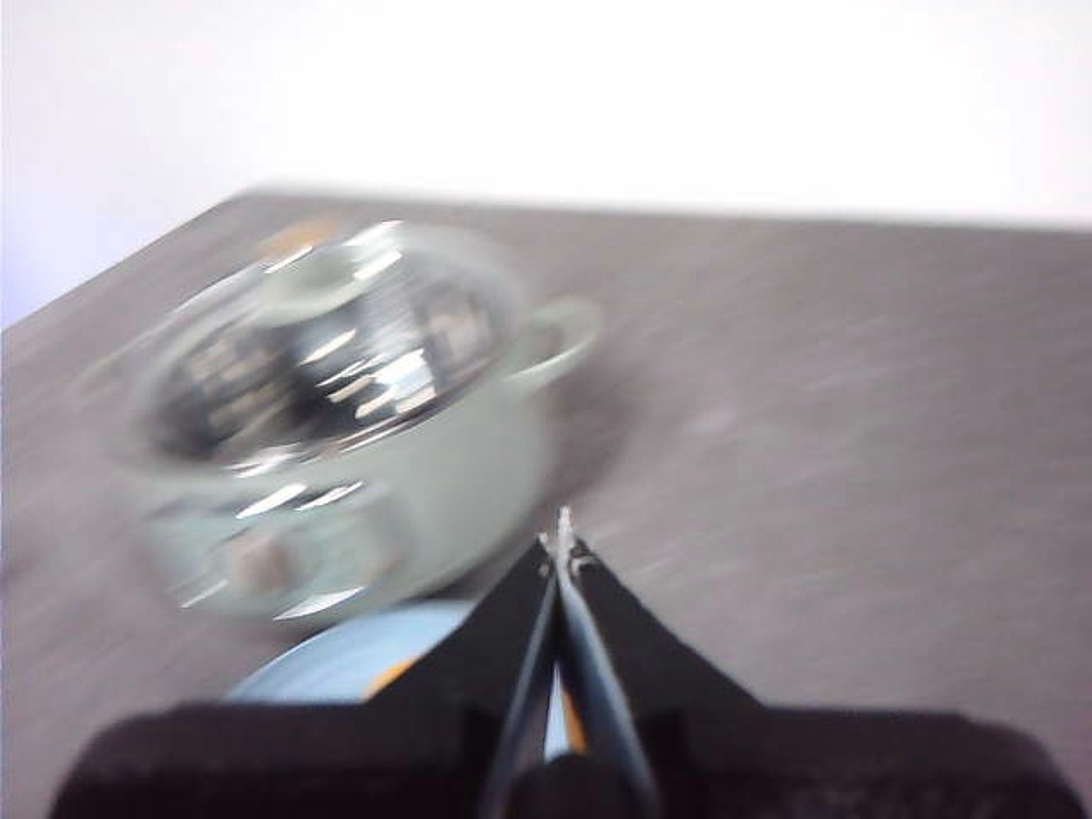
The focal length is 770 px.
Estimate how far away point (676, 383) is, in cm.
59.2
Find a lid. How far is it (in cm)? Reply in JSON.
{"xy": [331, 345], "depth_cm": 55.7}
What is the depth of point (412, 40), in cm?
83.7
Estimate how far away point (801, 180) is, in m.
0.758
